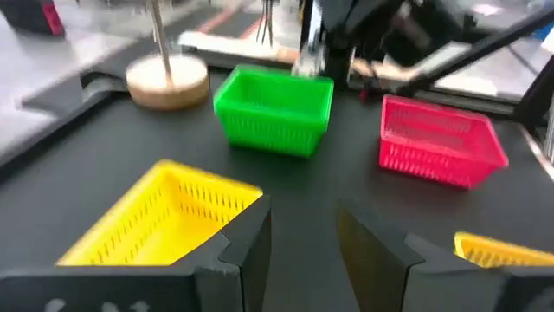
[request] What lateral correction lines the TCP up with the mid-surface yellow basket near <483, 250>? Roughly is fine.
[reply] It comes to 17 cm to the right.
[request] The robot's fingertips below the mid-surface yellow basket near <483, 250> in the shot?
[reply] No.
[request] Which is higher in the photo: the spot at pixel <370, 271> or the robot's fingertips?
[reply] In the photo, the robot's fingertips appear higher than the spot at pixel <370, 271>.
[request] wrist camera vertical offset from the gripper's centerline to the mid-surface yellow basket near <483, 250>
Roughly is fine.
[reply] About 11 cm down.
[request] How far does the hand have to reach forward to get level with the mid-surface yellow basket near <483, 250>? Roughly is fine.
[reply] Approx. 11 cm.
